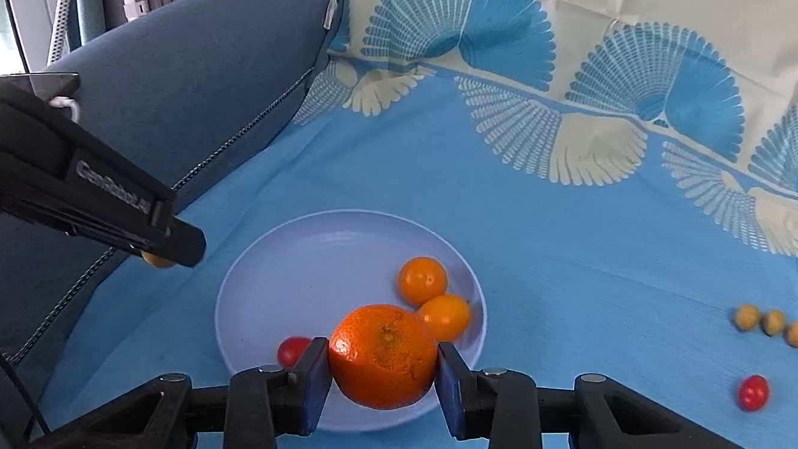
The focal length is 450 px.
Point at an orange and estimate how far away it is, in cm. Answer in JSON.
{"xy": [383, 353], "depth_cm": 12.3}
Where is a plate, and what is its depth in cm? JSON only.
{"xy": [320, 266], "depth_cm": 35.4}
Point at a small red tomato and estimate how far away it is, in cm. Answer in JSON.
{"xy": [752, 393], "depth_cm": 25.2}
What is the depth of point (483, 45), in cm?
52.7
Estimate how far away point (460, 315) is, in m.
0.301
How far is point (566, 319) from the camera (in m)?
0.334
